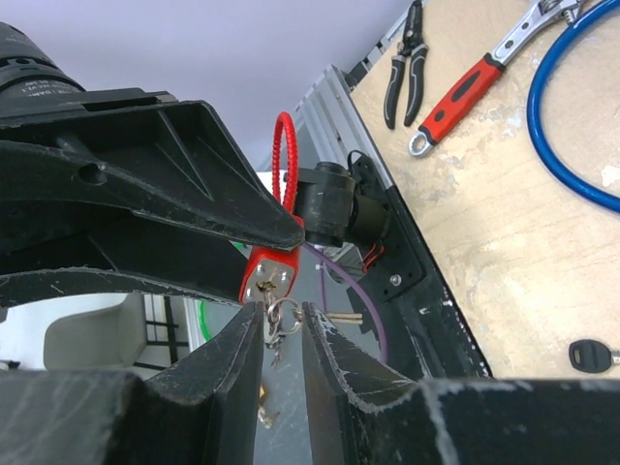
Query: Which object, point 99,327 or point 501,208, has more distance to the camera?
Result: Point 99,327.
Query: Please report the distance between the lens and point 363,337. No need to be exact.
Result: About 53 centimeters.
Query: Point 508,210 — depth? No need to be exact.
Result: About 43 centimeters.
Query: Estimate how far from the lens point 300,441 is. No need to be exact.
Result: About 59 centimeters.
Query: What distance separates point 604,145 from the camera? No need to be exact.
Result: About 38 centimeters.
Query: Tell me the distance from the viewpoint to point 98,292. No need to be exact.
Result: About 18 centimeters.
